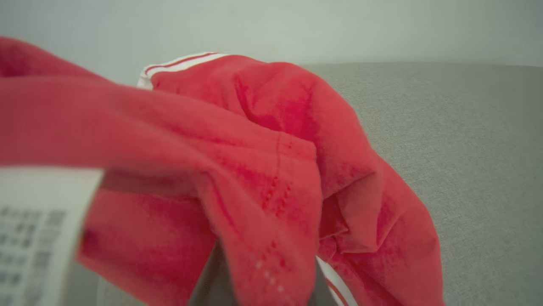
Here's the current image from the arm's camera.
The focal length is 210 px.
What's the camera's distance to the point at (192, 43)?
A) 32.6 cm
B) 96.8 cm
C) 56.2 cm
D) 166.6 cm
A

Nearer to camera: the point at (242, 48), or the point at (404, 160)?
A) the point at (242, 48)
B) the point at (404, 160)
B

The point at (425, 177) and the point at (302, 52): how much farther off is the second one?
A) 67.7 cm
B) 9.5 cm
C) 18.3 cm
D) 35.2 cm
C

The point at (414, 175) — depth?
A) 9.9 cm
B) 2.9 cm
C) 18.5 cm
D) 5.3 cm
C

distance from camera to the point at (50, 32)?
A) 6.2 cm
B) 27.1 cm
C) 13.0 cm
D) 56.7 cm
B

The point at (414, 175) is how far from the point at (50, 32)?
A) 75.3 cm
B) 49.4 cm
B

